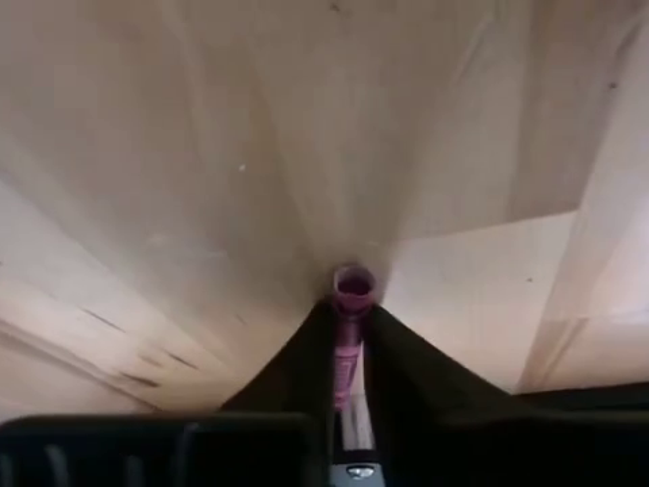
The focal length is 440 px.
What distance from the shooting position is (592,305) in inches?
4.22

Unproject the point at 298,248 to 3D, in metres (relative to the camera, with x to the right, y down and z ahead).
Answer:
(-0.005, 0.001, 0.083)

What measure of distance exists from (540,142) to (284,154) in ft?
0.12

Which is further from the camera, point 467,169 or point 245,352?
point 245,352

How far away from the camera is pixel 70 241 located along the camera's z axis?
78 mm

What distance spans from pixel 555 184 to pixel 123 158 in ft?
0.23

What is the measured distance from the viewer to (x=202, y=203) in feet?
0.24

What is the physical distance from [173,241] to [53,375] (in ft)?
0.28

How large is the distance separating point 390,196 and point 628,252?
54 mm

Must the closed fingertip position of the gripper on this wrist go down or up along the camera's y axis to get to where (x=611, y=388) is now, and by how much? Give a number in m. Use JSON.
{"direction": "down", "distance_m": 0.033}

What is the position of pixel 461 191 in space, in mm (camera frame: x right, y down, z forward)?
(23, -9, 73)

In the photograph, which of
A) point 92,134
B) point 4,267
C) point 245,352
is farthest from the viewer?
point 245,352

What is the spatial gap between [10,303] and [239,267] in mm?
55

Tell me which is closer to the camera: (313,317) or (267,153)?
(267,153)

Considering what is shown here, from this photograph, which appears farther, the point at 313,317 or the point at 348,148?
the point at 313,317

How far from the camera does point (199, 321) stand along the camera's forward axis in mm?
104

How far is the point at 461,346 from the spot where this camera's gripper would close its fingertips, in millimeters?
36

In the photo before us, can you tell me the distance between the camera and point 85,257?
82mm

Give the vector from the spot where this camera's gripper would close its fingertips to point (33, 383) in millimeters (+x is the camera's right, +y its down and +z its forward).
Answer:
(-100, 25, 26)

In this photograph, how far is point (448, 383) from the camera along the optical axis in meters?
0.07

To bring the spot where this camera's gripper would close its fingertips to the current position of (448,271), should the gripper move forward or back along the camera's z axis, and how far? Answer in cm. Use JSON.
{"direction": "back", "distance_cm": 1.7}

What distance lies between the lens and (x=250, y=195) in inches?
2.82

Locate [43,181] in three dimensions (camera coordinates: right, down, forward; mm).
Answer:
(-44, -10, 67)

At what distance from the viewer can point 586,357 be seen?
13.4 cm

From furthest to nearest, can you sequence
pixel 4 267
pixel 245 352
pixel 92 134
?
pixel 245 352, pixel 4 267, pixel 92 134

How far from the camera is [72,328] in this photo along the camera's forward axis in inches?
4.16

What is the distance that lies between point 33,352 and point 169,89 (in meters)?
0.10
